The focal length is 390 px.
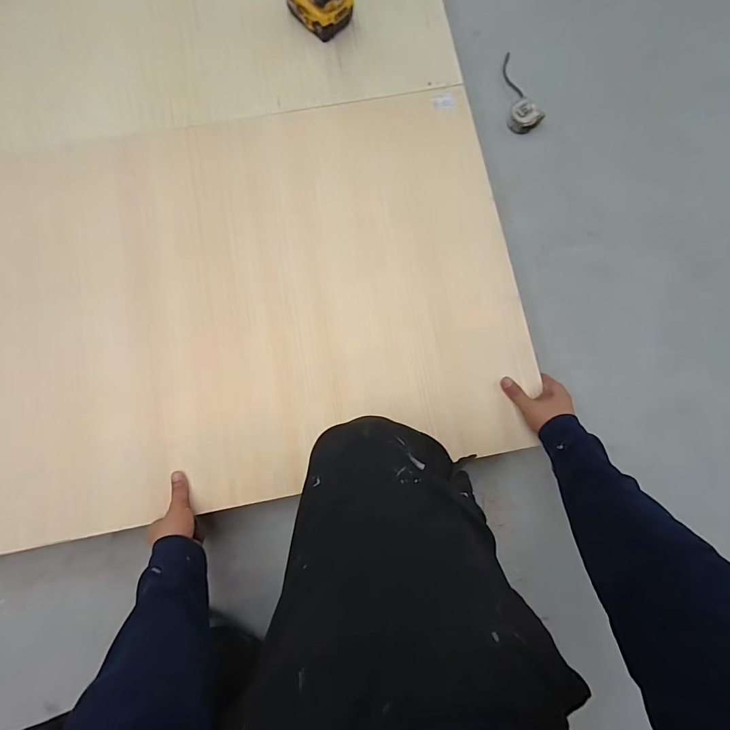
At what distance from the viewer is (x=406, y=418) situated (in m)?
0.624

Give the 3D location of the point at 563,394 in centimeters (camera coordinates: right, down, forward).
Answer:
(30.9, 4.6, 60.1)

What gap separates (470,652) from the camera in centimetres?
33.8

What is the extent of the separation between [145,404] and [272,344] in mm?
222

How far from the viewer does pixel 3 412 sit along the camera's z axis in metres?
0.631

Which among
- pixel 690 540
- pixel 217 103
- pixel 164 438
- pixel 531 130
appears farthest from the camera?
pixel 531 130

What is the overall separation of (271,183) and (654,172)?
2.365 feet

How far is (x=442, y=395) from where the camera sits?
2.089 feet

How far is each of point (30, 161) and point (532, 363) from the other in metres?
0.929

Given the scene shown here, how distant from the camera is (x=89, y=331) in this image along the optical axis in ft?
2.113

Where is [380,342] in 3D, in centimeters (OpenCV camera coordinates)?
(2.7, -3.8, 64.7)

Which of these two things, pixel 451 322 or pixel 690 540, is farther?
pixel 451 322

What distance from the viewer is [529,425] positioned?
1.986ft

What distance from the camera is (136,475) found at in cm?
61.1

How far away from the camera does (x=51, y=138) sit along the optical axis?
0.674m

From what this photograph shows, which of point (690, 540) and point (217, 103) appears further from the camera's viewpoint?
point (217, 103)

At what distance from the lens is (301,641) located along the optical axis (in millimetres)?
344

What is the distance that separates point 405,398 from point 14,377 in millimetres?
648

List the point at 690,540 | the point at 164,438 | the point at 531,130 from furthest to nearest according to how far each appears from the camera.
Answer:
the point at 531,130 → the point at 164,438 → the point at 690,540

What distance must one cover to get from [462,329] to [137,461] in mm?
568

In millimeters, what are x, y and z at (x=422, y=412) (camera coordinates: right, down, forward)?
(94, 77, 630)

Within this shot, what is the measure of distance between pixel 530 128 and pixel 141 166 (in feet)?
2.437
